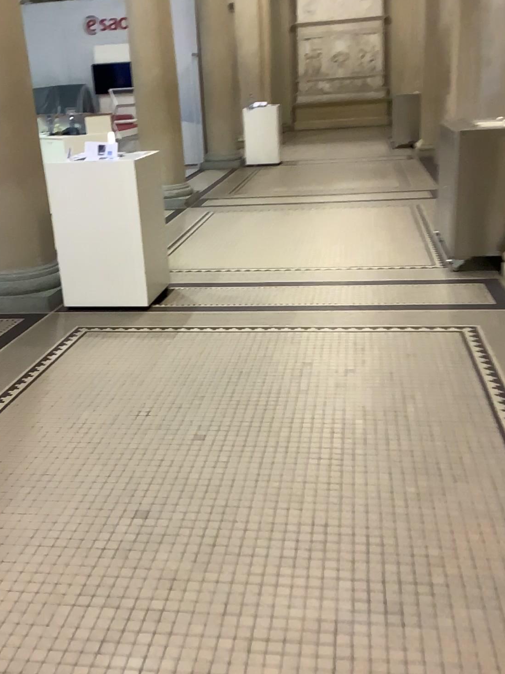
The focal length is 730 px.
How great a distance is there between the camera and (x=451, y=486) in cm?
264

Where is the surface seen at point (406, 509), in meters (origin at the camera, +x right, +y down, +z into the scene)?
(0.53, 0.59, 2.52)

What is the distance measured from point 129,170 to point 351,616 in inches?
132

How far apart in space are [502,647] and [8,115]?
14.0 feet

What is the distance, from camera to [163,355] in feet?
13.4

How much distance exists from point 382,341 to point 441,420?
1031mm

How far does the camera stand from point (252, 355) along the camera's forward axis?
4.00m

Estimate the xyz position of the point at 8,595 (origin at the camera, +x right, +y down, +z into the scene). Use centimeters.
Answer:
(-73, 77, 219)

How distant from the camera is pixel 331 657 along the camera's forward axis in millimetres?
1899

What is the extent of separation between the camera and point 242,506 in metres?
2.59

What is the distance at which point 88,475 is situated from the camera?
112 inches

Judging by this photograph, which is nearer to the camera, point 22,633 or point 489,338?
point 22,633

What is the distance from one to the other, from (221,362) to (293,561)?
177 cm

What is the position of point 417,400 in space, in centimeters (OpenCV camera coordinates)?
(75, 29, 335)

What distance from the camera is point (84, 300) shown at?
4907 mm

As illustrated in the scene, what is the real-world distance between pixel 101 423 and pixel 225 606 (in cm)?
138

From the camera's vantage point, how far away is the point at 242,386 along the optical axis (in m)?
3.61

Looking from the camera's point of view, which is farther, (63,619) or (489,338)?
(489,338)

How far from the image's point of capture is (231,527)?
2474mm

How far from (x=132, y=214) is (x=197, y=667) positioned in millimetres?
3336
